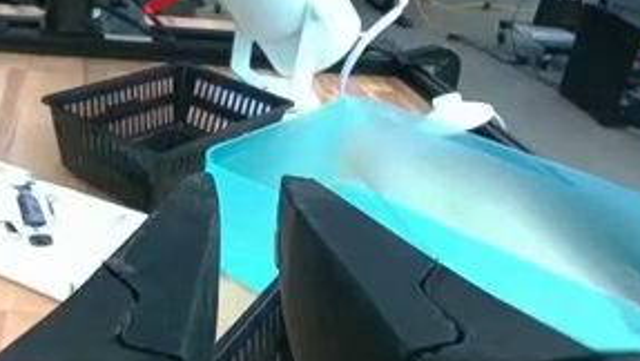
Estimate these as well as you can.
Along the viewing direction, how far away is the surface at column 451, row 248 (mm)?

The depth is 507 millimetres.

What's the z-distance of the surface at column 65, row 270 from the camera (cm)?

Roughly 37.9 centimetres.

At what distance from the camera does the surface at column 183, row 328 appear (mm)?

Roughly 63 millimetres from the viewpoint.

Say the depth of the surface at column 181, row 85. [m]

0.591 metres from the camera.

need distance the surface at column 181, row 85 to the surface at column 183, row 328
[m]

About 0.546 metres, straight-line.

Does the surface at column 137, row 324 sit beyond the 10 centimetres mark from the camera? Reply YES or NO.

NO

